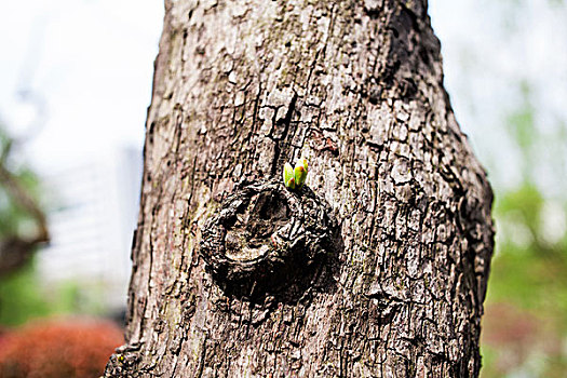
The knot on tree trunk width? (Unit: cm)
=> 8.0cm.
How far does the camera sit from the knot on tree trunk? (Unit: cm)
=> 41.0cm.
